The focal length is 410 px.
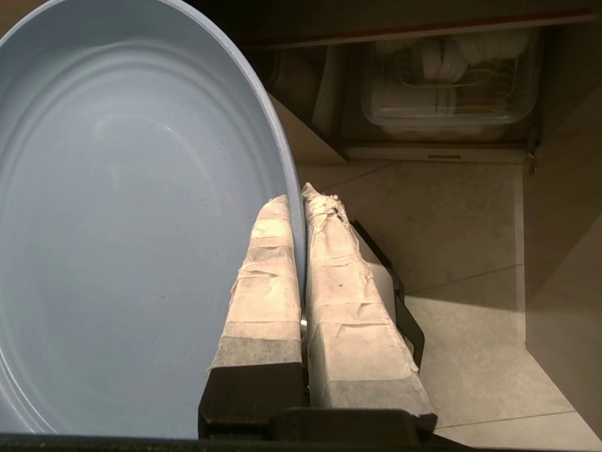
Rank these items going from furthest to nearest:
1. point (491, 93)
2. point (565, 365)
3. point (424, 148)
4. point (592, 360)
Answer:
point (424, 148) > point (491, 93) > point (565, 365) > point (592, 360)

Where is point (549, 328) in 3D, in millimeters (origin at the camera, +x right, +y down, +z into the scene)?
(423, 175, 733)

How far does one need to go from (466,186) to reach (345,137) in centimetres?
33.0

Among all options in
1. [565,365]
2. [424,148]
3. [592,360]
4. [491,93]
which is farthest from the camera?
[424,148]

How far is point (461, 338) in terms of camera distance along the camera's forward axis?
1.049 m

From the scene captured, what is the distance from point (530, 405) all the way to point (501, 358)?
0.389 ft

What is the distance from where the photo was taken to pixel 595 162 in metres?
0.505

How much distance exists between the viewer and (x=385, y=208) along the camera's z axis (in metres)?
1.115

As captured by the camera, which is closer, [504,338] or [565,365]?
[565,365]

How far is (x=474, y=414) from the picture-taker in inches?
40.94

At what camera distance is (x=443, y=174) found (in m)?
1.070

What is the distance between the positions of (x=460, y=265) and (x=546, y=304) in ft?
1.000

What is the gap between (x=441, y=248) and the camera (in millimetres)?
1068

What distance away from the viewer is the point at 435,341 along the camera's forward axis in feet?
3.504

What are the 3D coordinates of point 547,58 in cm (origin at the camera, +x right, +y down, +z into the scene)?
(42.4, -29.0, 74.4)

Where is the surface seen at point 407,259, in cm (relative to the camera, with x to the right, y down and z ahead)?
(27.5, 8.9, 109.3)

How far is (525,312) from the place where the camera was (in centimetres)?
96.9

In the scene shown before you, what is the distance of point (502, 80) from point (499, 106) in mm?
54

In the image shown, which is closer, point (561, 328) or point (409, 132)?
point (561, 328)

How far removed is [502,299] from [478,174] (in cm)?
30.6

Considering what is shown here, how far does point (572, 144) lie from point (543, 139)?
194 mm

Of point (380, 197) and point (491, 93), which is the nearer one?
point (491, 93)

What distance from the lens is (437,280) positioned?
3.507 feet
